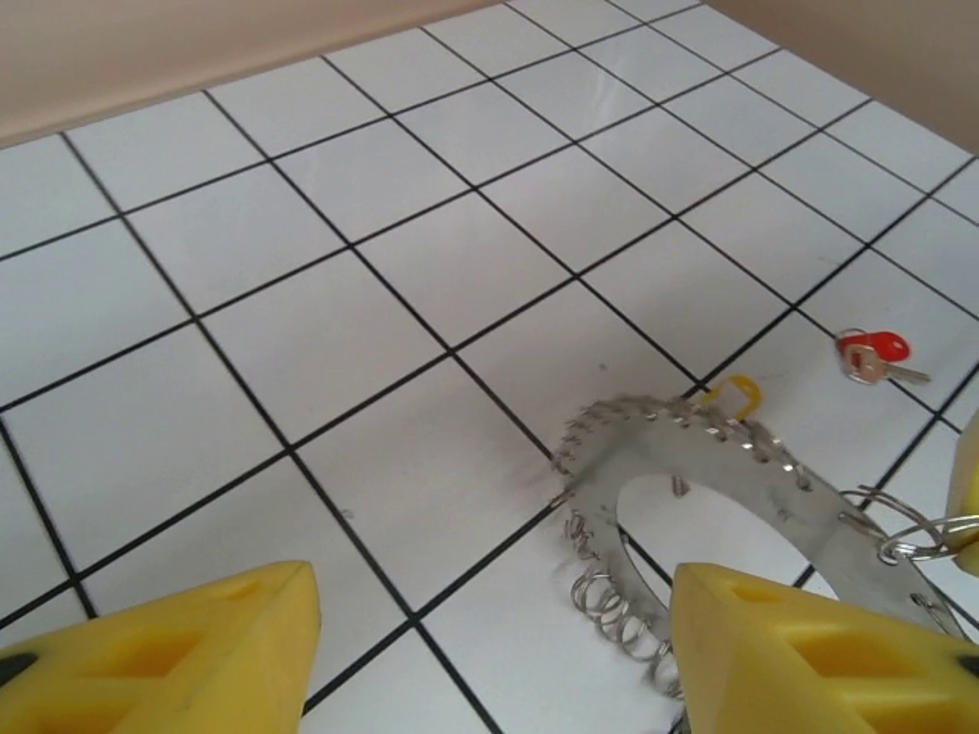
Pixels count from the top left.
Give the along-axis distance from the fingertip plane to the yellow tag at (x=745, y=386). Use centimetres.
23.6 centimetres
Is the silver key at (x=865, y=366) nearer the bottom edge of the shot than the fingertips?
no
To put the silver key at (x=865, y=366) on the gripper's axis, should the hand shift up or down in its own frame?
down
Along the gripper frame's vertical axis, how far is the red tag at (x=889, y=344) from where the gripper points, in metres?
0.077 metres down
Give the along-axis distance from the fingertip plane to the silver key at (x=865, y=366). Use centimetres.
25.4 centimetres
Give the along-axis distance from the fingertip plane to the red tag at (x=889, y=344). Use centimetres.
27.0 centimetres
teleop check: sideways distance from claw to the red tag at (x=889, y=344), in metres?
0.245 metres right
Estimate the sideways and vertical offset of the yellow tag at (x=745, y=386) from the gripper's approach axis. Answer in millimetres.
145 millimetres right, then 89 millimetres down
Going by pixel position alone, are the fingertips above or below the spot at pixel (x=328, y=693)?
above
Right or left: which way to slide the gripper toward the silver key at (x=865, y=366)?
right
